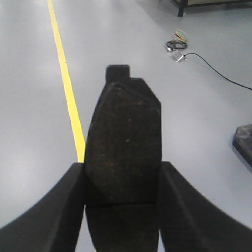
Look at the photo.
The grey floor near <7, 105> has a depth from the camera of 1.68 meters.
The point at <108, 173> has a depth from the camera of 0.12 meters.
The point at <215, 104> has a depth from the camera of 1.74 meters.
